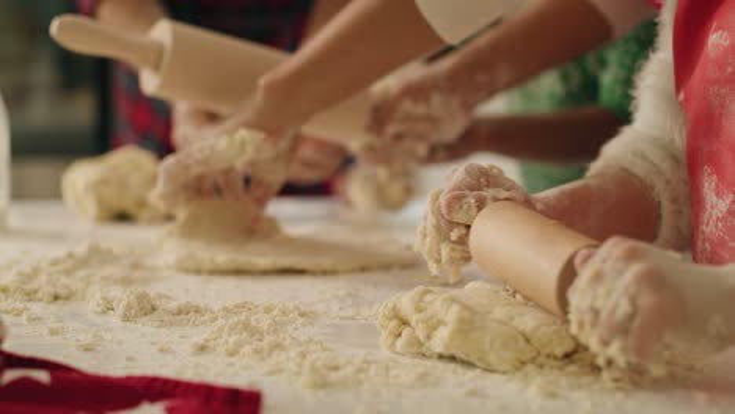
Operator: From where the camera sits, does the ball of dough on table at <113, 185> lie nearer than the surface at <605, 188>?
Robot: No.
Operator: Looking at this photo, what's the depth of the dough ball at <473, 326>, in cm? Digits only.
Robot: 84.7
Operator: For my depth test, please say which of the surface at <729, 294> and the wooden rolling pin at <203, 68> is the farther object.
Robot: wooden rolling pin at <203, 68>
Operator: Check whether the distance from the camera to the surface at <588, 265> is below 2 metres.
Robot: Yes.
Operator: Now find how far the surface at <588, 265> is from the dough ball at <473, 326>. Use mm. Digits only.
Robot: 99
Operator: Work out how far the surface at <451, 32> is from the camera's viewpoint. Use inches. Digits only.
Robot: 42.5
